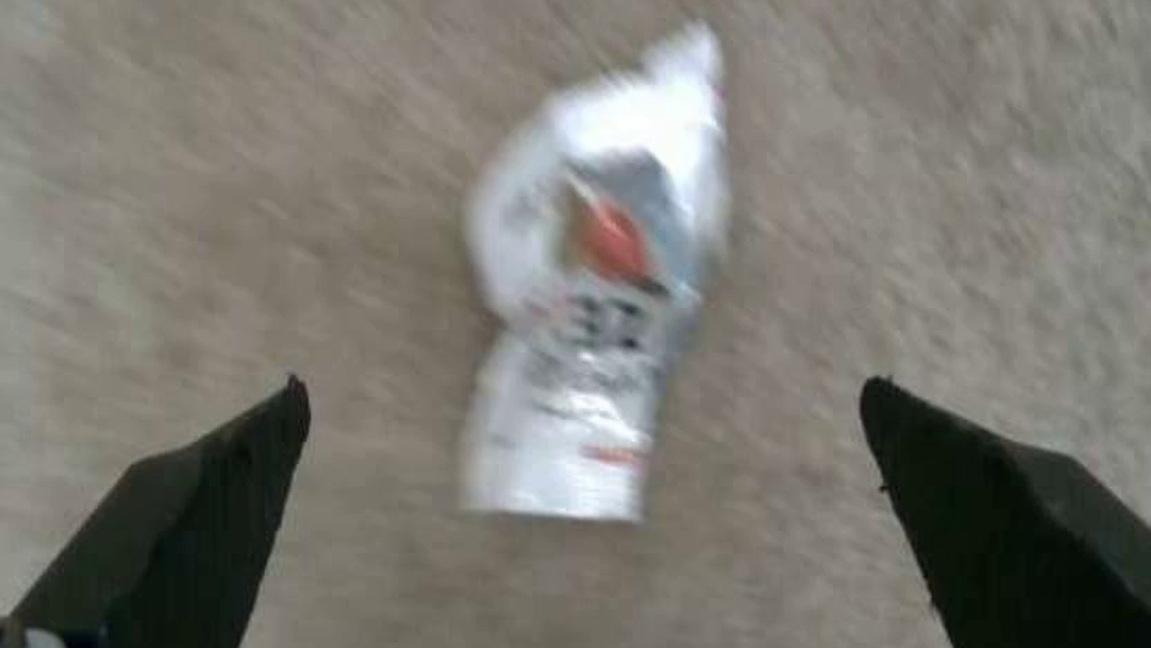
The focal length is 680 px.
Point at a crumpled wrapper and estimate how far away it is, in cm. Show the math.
Position in the image: (597, 289)
Edges: (474, 268), (711, 273)
Apparent size = √((711 − 474)² + (273 − 268)²) = 237 px
Real size ≈ 6.4 cm
Depth = focal length × real size ÷ apparent size = 680 × 6.4 ÷ 237 = 18.4 cm
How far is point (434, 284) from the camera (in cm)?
19.1
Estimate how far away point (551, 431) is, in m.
0.173
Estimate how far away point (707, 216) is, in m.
0.178
